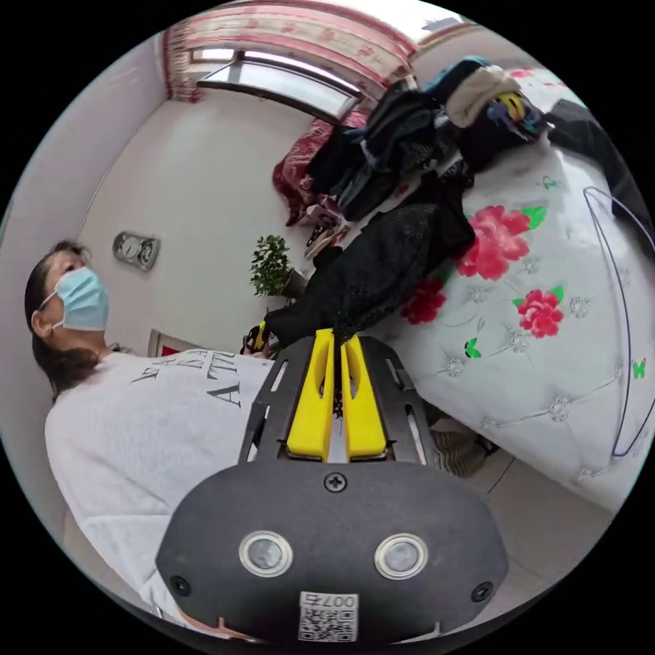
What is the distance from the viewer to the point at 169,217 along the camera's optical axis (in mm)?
1097

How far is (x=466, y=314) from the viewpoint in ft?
0.954

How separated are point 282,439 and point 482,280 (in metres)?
0.395

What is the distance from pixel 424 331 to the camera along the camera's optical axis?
36.8 centimetres

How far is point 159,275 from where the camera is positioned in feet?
3.887

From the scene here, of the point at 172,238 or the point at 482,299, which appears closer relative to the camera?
the point at 482,299

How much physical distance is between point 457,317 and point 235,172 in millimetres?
1929

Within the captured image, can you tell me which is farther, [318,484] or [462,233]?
[462,233]

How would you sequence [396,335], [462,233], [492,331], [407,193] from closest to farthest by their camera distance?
[492,331] < [462,233] < [396,335] < [407,193]

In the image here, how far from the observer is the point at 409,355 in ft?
1.259

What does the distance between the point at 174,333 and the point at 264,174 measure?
1590 millimetres

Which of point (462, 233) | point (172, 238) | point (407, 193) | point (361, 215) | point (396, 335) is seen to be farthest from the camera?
point (172, 238)

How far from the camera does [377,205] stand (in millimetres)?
772

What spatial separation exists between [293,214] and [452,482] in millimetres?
1746

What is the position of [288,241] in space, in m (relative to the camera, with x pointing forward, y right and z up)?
(1.495, -0.312, 0.782)

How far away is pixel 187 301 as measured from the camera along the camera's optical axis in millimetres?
1326

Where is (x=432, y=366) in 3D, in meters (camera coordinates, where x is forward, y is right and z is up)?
(0.324, 0.199, -0.060)

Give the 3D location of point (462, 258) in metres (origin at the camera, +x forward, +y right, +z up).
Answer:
(0.325, 0.287, 0.159)

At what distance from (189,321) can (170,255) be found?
58.2 centimetres

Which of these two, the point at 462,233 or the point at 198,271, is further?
the point at 198,271

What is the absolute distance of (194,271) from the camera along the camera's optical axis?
129.5 cm

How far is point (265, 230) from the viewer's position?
1427 millimetres

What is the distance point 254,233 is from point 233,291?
20.18 inches
